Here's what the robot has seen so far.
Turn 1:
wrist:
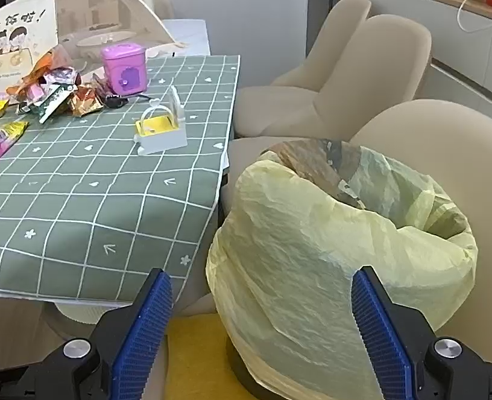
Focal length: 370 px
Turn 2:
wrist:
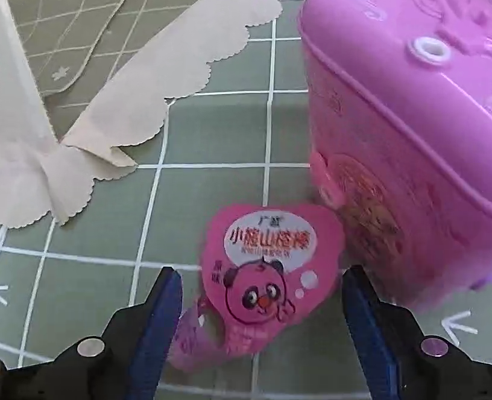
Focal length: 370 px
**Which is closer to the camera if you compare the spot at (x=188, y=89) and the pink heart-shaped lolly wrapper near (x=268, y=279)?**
the pink heart-shaped lolly wrapper near (x=268, y=279)

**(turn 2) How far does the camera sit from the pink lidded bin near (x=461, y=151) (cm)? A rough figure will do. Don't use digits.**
five centimetres

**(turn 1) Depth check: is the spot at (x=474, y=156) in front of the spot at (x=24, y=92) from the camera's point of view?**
yep

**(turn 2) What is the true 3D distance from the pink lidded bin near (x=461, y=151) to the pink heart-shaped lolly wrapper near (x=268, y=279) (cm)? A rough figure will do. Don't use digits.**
six centimetres

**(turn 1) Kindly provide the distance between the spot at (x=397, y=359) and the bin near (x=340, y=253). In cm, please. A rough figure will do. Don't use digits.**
eighteen centimetres

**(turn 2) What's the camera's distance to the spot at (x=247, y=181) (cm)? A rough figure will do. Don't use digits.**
sixteen centimetres

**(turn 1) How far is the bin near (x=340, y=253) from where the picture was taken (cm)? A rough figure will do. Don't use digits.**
twenty-five centimetres

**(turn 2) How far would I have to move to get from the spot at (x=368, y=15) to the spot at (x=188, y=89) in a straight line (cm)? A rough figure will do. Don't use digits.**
fourteen centimetres

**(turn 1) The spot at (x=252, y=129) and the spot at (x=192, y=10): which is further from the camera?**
the spot at (x=192, y=10)

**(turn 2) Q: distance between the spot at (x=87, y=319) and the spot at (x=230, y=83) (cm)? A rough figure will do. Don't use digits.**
fourteen centimetres

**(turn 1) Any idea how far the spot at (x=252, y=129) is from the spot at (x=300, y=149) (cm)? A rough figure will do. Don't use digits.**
ninety-seven centimetres

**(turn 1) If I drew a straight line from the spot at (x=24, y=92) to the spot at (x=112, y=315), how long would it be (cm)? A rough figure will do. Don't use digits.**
seventy centimetres

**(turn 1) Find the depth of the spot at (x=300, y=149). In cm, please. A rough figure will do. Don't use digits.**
thirty-six centimetres

